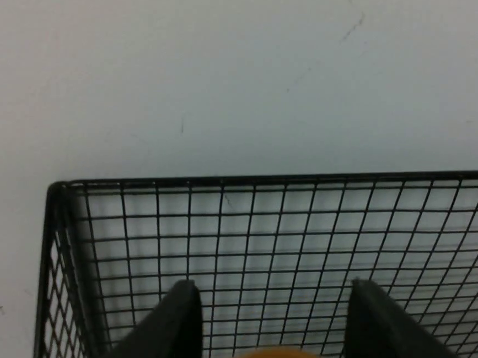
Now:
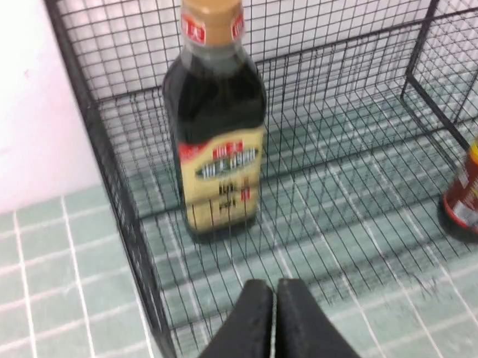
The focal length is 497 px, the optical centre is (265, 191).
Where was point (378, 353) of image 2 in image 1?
out of view
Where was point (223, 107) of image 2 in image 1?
out of view
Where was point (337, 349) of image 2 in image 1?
on the gripper
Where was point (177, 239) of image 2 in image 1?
out of view
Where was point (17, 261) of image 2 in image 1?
out of view
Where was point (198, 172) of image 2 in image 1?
out of view
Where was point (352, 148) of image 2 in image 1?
out of view
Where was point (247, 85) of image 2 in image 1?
out of view
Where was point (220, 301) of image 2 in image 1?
out of view
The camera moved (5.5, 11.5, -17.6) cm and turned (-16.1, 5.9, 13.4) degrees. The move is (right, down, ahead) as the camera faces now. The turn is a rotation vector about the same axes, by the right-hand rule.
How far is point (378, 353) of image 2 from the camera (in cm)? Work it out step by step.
Same point in image 1: out of view, so can't triangulate
Depth ≈ 44.4 cm
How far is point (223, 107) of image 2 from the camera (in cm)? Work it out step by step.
Same point in image 1: out of view, so can't triangulate
Depth ≈ 33.2 cm
